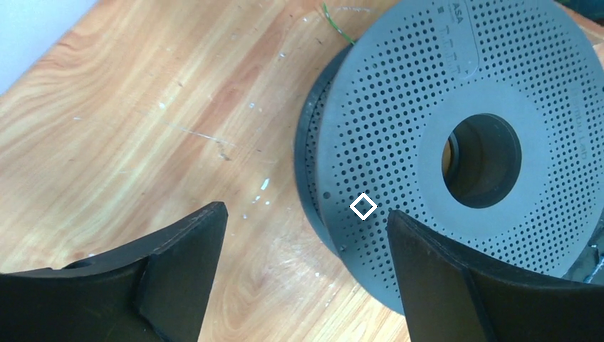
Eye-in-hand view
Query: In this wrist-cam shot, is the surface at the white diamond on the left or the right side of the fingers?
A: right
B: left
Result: A: right
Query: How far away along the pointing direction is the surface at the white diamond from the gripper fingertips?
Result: 9 mm
